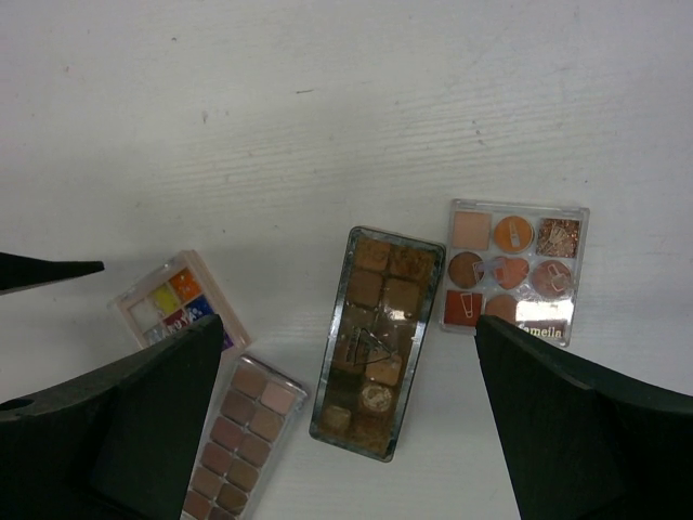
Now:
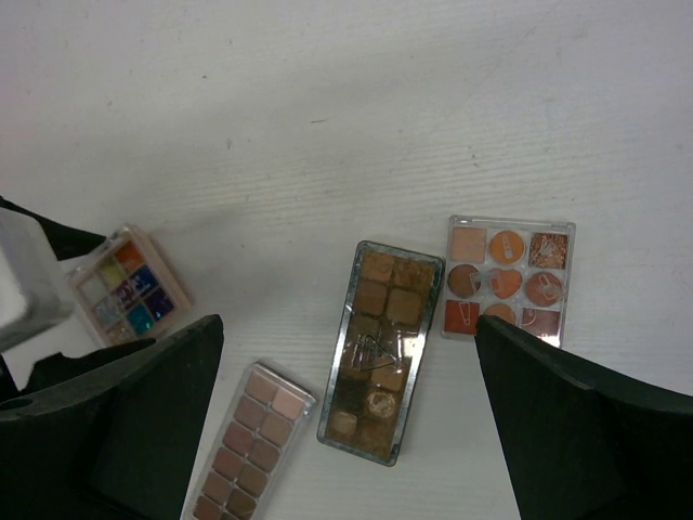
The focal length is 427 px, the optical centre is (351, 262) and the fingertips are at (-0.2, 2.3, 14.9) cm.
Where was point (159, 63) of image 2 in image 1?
[121, 22]
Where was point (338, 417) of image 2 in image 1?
[331, 412]
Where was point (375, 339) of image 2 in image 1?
[370, 332]
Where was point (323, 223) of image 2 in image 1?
[312, 207]
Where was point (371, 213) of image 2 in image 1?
[366, 196]
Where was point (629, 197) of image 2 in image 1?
[648, 179]
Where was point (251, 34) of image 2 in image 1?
out of view
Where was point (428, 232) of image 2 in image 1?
[428, 216]
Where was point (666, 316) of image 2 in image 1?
[681, 308]
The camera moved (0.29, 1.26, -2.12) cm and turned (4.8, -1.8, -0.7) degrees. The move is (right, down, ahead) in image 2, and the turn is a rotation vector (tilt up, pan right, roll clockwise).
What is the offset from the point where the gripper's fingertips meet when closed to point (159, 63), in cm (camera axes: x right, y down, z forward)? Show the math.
Same point in image 1: (121, 22)
Lens distortion: small
With the camera's turn undone = (121, 22) rotated by (-4.8, 1.8, 0.7) degrees = (150, 68)
Parallax in x = 150 − 159 = -9 px, too small to triangulate
Depth by eye ≈ 28.9 cm
Right of the camera ≈ -13.2 cm
Down from the camera ≈ -13.7 cm
Offset = (right, down, depth) − fingertips = (-13.2, -13.7, 28.9) − (-0.2, 2.3, 14.9) = (-13.0, -16.0, 14.0) cm
Between the fingers? no
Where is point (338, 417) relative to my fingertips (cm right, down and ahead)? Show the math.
Same point in image 1: (331, 412)
Lens distortion: small
With the camera's turn undone = (331, 412) rotated by (-4.8, 1.8, 0.7) degrees = (342, 453)
Parallax in y = 453 − 417 = 36 px
Pixels from centre = 453 − 262 = 191 px
Depth = (focal length × move down − pixels from centre × move ahead) / parallax = (427 × 1.26 − 191 × (-2.12)) / 36 = (538.02 − (-404.92)) / 36 = 942.94 / 36 = 26.2 cm
Right of the camera = (x − centre x) × depth / focal length = (338 − 351) × 26.2 / 427 = -0.8 cm
Down from the camera = (y − centre y) × depth / focal length = (417 − 262) × 26.2 / 427 = 9.5 cm
Offset = (right, down, depth) − fingertips = (-0.8, 9.5, 26.2) − (-0.2, 2.3, 14.9) = (-0.6, 7.2, 11.3) cm
Between the fingers? no
